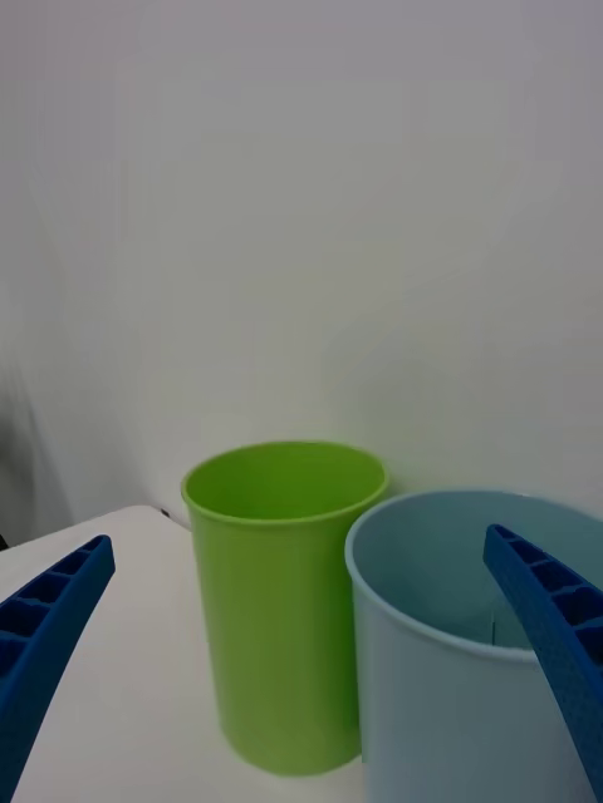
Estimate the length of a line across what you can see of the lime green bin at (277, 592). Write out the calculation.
Real span: about 26.8 cm
Edges: (284, 443), (284, 774)
Apparent span = 774 - 443 = 331 px
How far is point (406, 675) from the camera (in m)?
0.233
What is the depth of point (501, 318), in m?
0.342
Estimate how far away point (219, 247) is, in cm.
55.9
